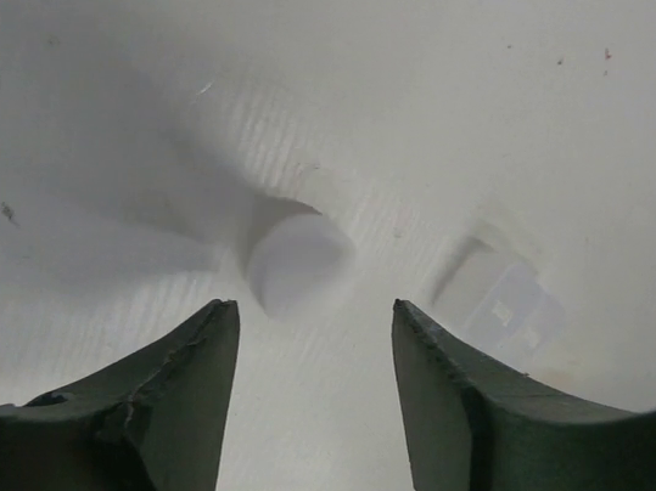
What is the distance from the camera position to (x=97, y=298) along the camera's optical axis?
153mm

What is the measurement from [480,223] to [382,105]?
77mm

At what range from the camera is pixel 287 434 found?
213 mm

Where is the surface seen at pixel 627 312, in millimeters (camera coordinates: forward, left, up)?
(304, -189, -43)

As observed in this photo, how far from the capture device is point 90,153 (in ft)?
0.446

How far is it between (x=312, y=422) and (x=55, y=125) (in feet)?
0.523

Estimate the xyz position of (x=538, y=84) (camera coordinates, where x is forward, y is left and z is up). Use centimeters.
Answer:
(20.1, -8.8, 6.7)

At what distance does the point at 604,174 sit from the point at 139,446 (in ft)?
0.820

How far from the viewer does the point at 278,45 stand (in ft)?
0.487

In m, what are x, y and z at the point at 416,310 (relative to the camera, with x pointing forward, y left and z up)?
(0.129, -0.024, -0.018)

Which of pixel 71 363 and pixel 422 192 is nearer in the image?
pixel 71 363

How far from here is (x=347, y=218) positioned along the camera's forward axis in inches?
7.24

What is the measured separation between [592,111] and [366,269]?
130mm

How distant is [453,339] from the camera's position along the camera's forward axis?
109 millimetres

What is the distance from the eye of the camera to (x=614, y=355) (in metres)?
0.317

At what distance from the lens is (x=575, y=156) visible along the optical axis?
22.7 cm

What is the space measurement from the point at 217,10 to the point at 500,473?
135 millimetres

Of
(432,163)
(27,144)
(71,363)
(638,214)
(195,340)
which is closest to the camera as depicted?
(195,340)

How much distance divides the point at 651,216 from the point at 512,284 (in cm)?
12.8

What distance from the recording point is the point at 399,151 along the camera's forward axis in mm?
183

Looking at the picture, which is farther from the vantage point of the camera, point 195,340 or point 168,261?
point 168,261

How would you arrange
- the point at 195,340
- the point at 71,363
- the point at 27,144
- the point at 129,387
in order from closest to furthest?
the point at 129,387
the point at 195,340
the point at 27,144
the point at 71,363

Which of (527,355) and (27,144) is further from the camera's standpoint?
(527,355)
